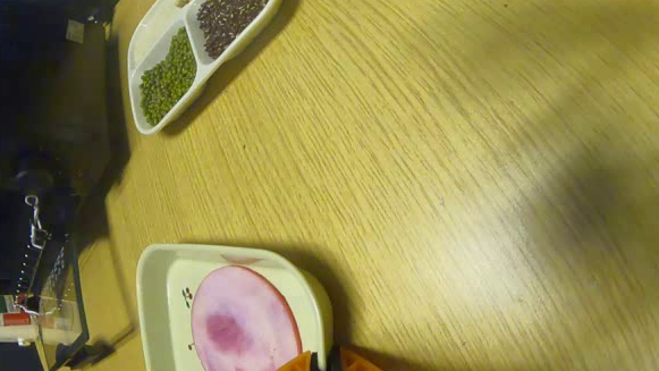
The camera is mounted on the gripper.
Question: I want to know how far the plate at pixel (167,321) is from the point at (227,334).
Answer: Approx. 6.9cm.

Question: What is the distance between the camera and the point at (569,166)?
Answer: Approx. 9.5cm.

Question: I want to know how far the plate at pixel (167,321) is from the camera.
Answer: Approx. 20.3cm.

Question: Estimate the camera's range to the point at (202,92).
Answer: Approx. 21.3cm.

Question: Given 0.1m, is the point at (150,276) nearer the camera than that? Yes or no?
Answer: No.

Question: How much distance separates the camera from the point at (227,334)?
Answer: Approx. 16.3cm.

